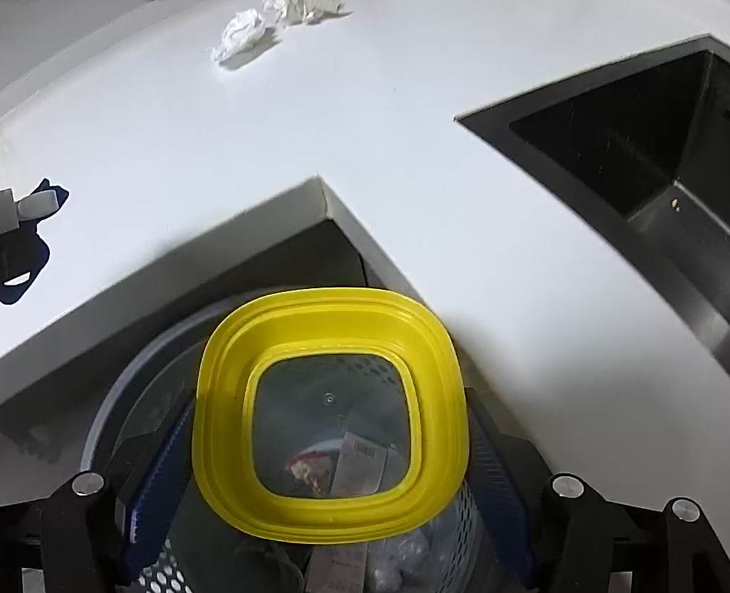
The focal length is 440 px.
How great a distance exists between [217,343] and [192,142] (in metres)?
0.23

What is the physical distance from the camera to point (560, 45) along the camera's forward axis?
316mm

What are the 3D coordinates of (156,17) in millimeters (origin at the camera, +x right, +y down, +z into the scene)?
(-335, -466, 556)

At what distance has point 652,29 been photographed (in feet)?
1.12

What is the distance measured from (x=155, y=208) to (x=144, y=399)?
0.435ft

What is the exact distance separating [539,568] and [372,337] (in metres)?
0.09

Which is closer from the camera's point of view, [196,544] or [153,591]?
[153,591]

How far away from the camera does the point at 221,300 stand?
0.28 m

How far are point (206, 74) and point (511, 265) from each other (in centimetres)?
34.8

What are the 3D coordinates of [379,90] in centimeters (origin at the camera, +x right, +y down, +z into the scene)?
(1.3, -15.0, 29.5)

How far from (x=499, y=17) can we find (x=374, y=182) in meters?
0.28

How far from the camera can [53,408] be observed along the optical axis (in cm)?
28.9

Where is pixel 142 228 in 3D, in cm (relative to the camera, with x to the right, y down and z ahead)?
(-13.9, -4.3, 24.7)

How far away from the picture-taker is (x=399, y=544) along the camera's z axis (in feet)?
1.26

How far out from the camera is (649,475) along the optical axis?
0.13m

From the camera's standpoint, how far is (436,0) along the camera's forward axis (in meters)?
0.41

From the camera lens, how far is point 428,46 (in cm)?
33.2

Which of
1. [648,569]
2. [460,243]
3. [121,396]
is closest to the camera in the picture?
[648,569]

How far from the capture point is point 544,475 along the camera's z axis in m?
0.08

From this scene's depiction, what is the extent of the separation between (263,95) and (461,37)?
7.30 inches

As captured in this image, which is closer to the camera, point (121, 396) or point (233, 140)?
point (121, 396)

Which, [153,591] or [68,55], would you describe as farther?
[68,55]

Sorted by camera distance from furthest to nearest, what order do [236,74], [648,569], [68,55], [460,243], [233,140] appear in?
[68,55] > [236,74] > [233,140] > [460,243] > [648,569]
